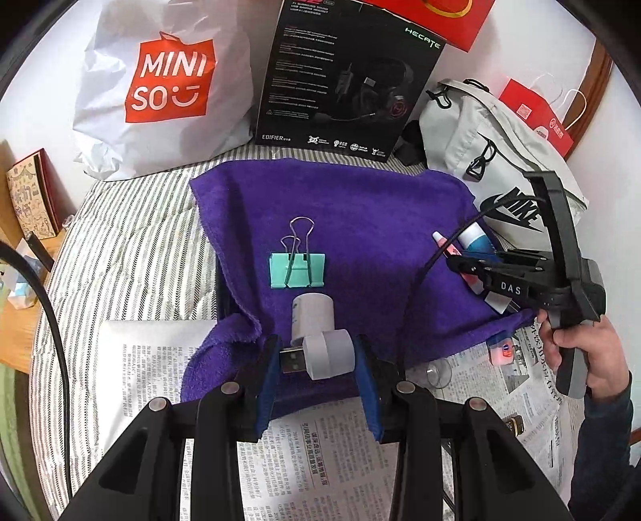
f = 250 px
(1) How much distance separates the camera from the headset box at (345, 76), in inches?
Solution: 8.9 in from the camera.
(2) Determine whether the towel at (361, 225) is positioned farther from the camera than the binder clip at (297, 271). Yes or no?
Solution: yes
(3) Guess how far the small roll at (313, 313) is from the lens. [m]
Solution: Depth: 0.151 m.
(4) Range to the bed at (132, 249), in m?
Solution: It's 0.178 m away.
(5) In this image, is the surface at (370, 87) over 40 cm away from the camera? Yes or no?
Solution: no
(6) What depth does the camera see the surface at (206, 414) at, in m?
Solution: Depth: 0.062 m.
